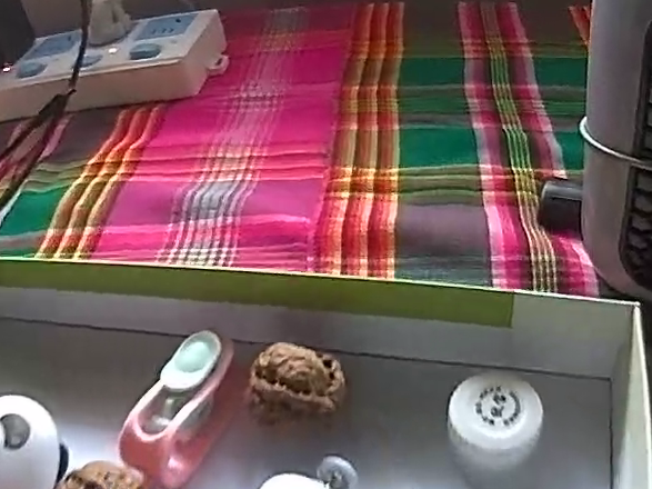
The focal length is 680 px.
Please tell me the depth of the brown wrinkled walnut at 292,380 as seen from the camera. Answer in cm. 19.0
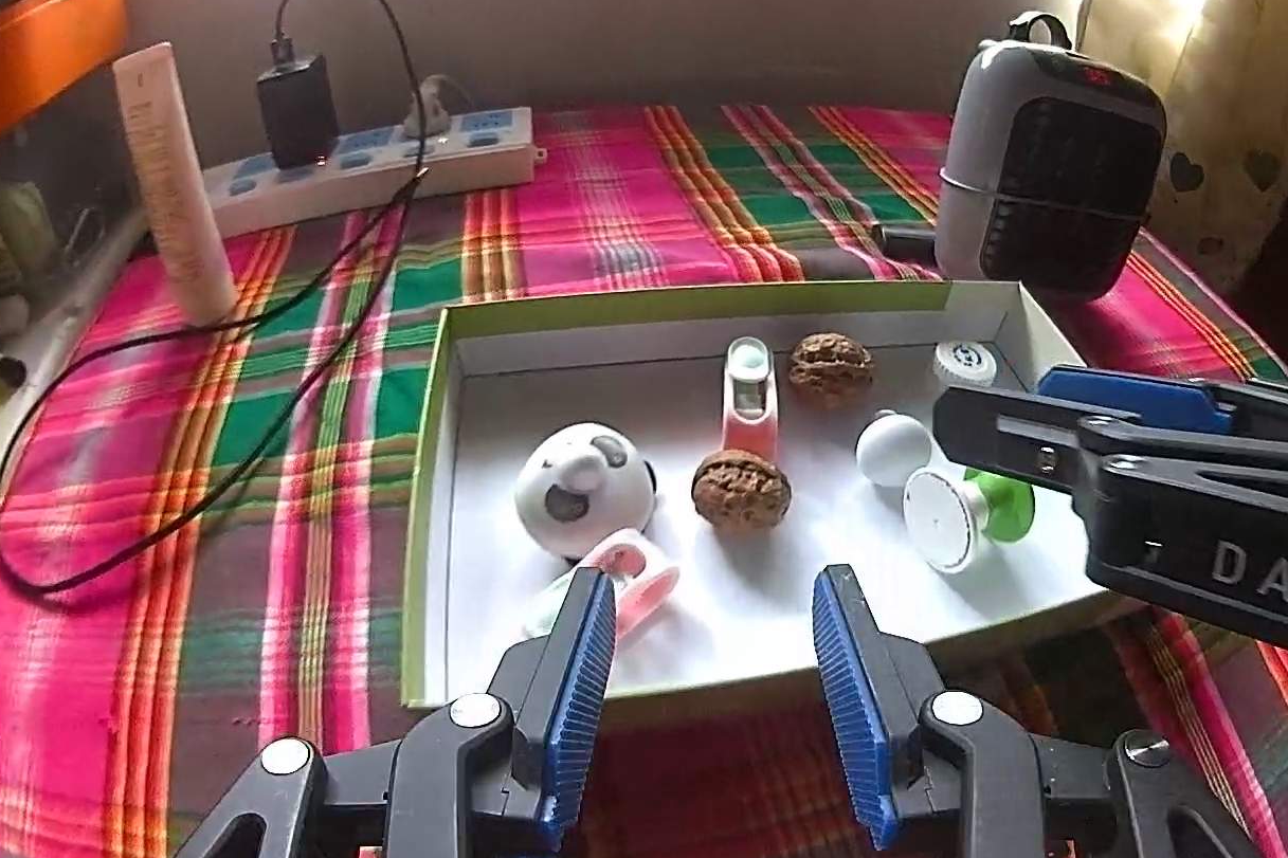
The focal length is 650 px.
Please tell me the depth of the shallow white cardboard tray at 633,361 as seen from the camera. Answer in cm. 25.2
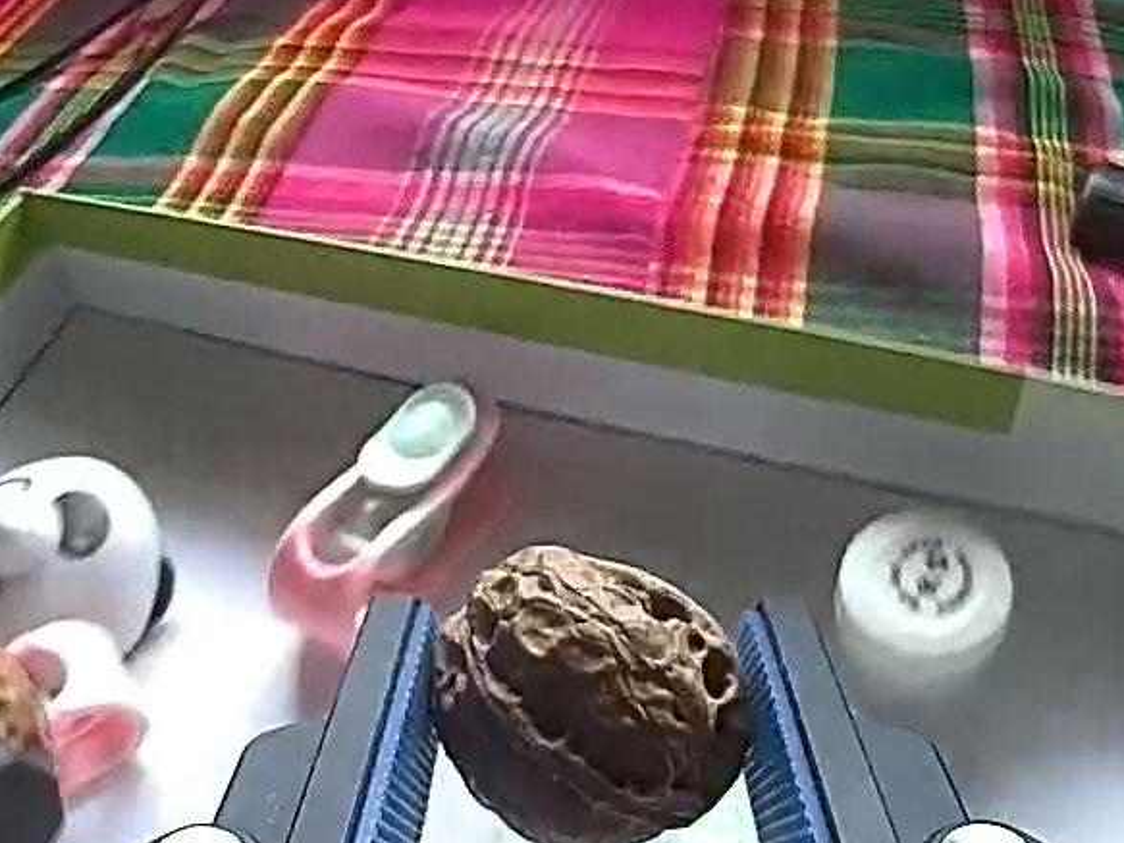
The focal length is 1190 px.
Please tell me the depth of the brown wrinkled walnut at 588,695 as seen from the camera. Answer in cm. 10.3
